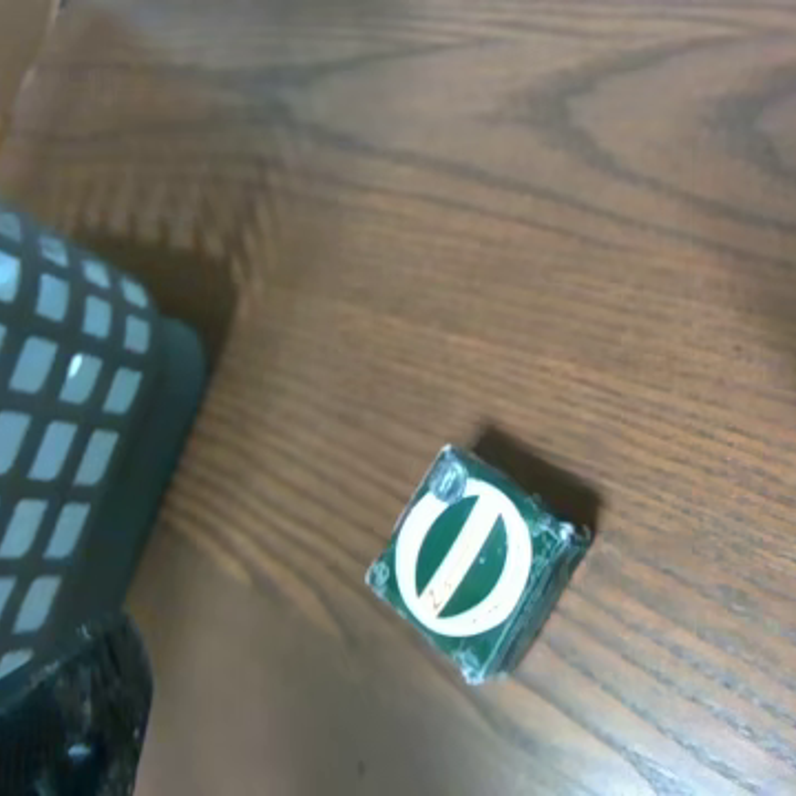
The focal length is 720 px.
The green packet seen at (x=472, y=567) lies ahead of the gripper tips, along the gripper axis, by 5.4 in.
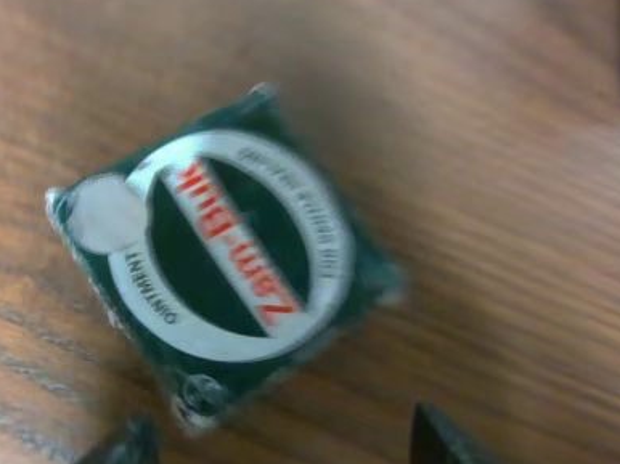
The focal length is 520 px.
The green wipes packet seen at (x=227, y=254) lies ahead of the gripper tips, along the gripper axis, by 1.4 in.
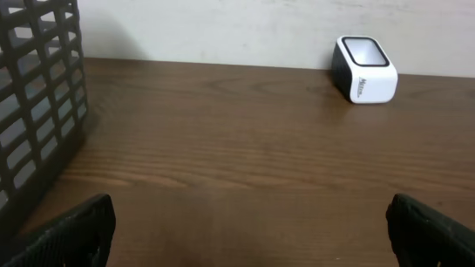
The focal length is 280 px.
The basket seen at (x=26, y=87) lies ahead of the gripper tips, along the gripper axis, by 6.0 in.
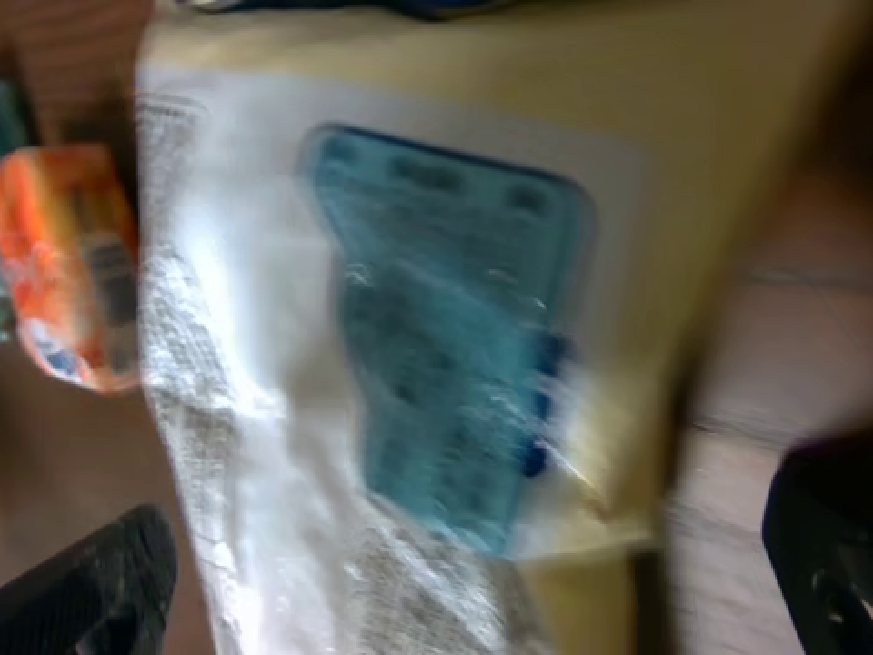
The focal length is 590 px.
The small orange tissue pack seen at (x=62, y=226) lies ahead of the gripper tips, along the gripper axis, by 3.6 in.
